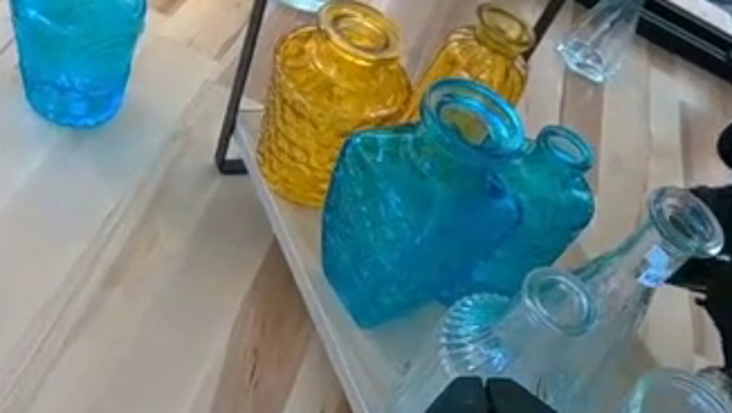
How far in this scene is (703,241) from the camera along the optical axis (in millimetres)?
280

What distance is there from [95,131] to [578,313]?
0.33m

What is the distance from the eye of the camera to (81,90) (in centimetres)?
43.7

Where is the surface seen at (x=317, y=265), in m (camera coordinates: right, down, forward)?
(-0.025, 0.032, 0.391)

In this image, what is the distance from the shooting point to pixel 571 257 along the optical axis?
0.53 metres

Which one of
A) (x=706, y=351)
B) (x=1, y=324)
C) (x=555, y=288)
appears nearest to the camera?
(x=555, y=288)

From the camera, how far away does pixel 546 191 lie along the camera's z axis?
1.127ft

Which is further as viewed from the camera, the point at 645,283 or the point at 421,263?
the point at 421,263

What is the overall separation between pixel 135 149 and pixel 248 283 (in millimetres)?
114

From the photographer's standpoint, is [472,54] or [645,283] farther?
[472,54]

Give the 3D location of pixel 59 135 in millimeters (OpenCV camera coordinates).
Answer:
(-179, -40, 450)

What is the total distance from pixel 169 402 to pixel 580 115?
458mm

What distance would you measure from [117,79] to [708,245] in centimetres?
33.6

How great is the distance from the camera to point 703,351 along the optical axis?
1.692 feet

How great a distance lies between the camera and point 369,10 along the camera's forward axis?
0.38 metres

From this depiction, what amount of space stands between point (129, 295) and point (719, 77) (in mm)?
710

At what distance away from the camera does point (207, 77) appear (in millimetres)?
526

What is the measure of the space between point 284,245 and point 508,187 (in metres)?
0.14

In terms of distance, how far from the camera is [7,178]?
16.49 inches

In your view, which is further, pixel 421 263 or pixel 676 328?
pixel 676 328

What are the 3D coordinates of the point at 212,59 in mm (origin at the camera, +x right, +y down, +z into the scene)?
(-108, -103, 540)

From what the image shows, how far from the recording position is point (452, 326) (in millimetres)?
274

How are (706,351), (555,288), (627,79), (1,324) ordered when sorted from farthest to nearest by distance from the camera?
(627,79) > (706,351) > (1,324) > (555,288)
